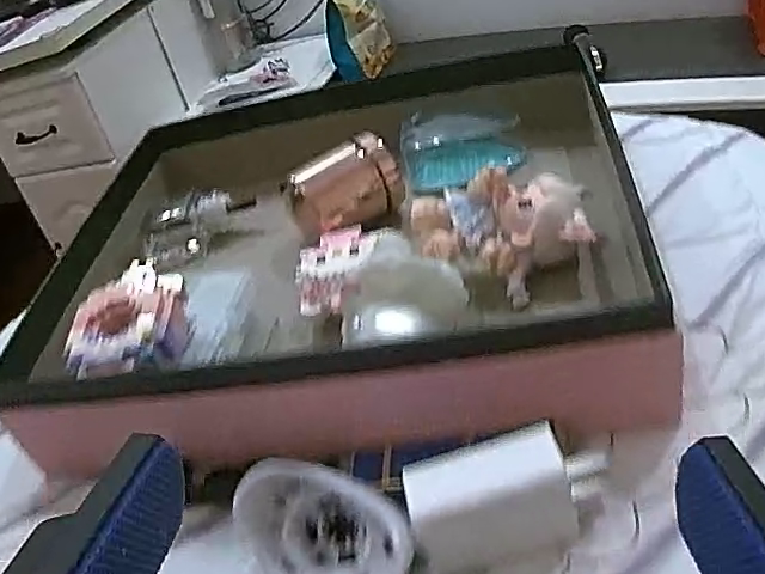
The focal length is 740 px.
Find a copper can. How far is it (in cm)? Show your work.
Position in the image: (356, 185)
Endpoints: (289, 202), (398, 168)
Span in pixels = √((398 − 289)² + (202 − 168)²) = 114 px
Physical span ≈ 5.8 cm
Depth = focal length × physical span ÷ span in pixels = 740 × 5.8 ÷ 114 = 37.6 cm
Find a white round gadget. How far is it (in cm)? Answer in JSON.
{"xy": [330, 548], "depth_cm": 21.6}
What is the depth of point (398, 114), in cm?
43.8
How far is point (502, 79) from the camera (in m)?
0.422
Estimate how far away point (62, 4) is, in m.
1.271
